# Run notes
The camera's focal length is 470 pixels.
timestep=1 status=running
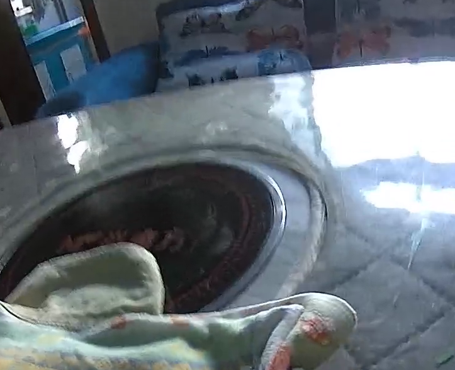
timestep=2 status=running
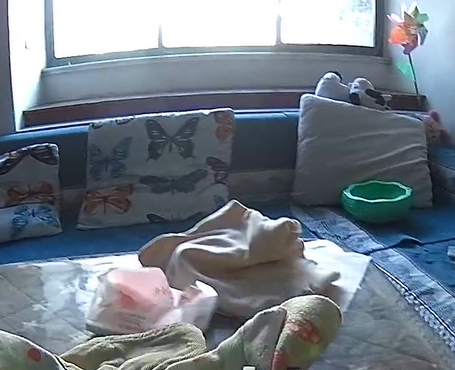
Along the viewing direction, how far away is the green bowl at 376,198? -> ~1.78 metres
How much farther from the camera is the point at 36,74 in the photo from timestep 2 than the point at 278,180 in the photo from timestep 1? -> 2.10 metres
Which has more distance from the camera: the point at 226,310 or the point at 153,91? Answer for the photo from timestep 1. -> the point at 153,91
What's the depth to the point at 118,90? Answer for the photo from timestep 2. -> ~2.61 metres
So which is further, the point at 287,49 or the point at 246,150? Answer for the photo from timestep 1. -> the point at 287,49
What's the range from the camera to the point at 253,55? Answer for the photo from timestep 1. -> ~1.75 metres
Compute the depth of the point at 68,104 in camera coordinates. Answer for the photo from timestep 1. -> ~1.52 metres
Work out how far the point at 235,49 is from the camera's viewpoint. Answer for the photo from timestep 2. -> ~2.75 metres
